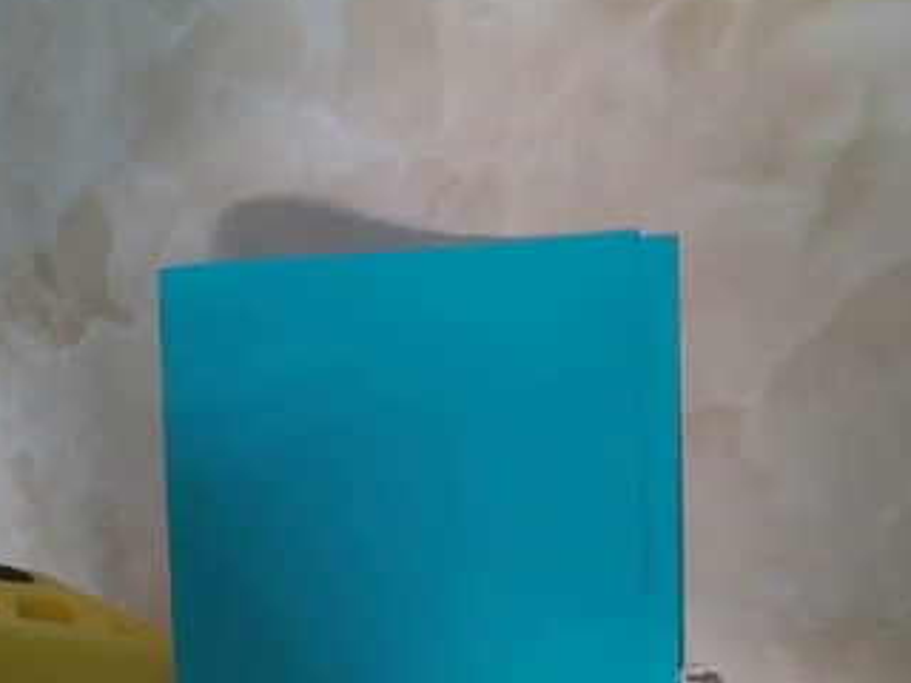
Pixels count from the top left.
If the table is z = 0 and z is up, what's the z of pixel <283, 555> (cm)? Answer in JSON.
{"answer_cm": 1.6}

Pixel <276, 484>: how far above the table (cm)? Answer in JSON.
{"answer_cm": 1.5}

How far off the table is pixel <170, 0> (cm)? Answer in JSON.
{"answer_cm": 0.0}

